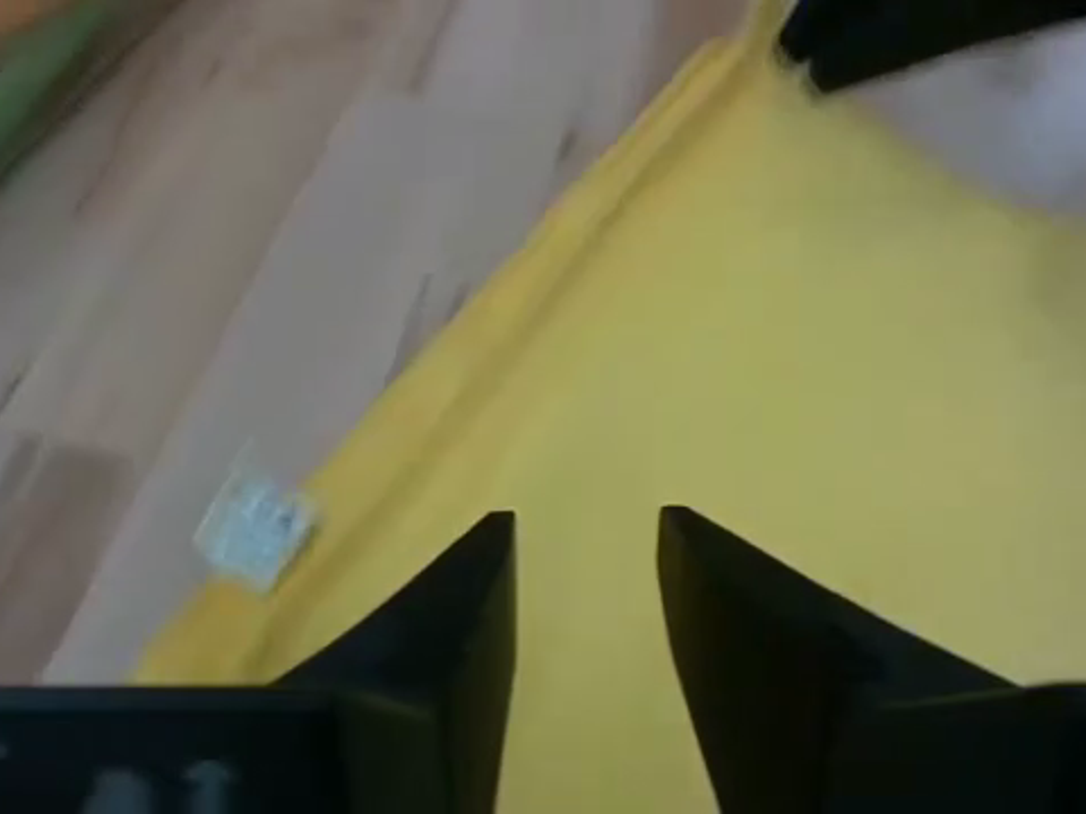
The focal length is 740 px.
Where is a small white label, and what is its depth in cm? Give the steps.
Position in the image: (256, 532)
Opposite edges: (216, 573), (283, 485)
Span in the image = sqrt((283 - 216)^2 + (573 - 485)^2) = 111 px
Actual span: about 2.4 cm
Distance = focal length * actual span / span in the image = 740 * 2.4 / 111 = 16.0 cm
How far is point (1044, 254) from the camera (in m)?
0.259
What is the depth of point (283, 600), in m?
0.158
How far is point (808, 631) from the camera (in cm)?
6.7
